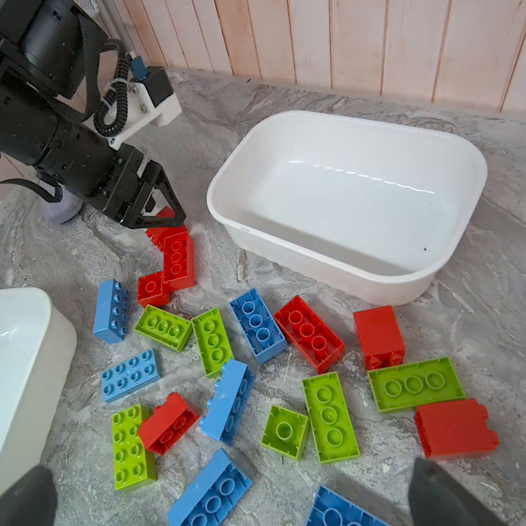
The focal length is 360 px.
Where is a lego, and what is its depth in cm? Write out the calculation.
Location: (203, 508)
Opposite edges: (189, 484), (227, 515)
Size in the image = √((227 - 189)² + (515 - 484)²) = 49 px
Real size ≈ 4.1 cm
Depth = focal length × real size / size in the image = 360 × 4.1 / 49 = 30.1 cm
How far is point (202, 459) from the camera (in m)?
0.323
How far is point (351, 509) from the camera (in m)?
0.256
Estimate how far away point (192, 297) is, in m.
0.418
